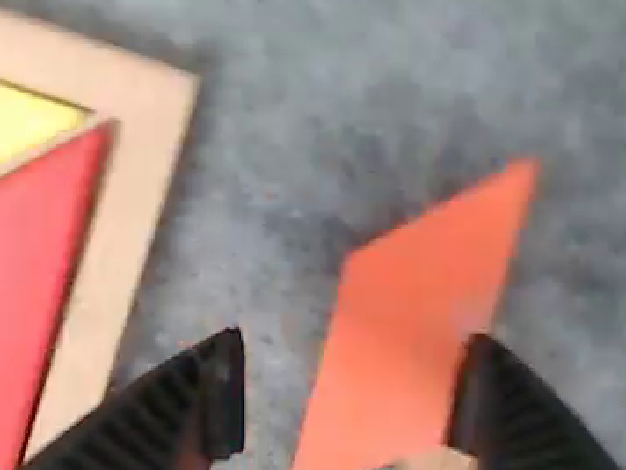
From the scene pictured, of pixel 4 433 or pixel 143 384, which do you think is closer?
pixel 143 384

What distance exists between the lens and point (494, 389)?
0.371ft

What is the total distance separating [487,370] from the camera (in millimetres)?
117

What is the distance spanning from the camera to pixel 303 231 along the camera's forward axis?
141 mm

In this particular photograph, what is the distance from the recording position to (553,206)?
0.143 meters

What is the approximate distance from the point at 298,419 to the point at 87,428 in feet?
0.198

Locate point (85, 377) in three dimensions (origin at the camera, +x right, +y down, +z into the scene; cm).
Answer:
(-3.9, 2.4, 13.6)

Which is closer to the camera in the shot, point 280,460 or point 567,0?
point 567,0

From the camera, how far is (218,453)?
0.115 metres

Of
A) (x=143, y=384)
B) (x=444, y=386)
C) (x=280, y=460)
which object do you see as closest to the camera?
(x=143, y=384)

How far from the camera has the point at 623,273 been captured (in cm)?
14.8

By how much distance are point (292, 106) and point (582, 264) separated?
0.060 metres

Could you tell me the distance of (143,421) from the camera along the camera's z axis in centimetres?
10.2

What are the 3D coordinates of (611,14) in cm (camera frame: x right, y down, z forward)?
(4.9, -3.6, 13.4)

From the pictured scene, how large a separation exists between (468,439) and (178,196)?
0.203 feet

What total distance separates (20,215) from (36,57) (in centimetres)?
2.5

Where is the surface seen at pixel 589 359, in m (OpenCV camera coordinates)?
(0.051, 0.023, 0.152)

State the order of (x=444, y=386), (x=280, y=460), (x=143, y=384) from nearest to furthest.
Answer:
(x=143, y=384)
(x=444, y=386)
(x=280, y=460)

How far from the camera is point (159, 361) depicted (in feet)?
0.481

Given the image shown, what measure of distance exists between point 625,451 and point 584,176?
5.6 centimetres

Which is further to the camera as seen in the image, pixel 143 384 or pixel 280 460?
pixel 280 460

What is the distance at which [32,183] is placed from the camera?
4.90 inches
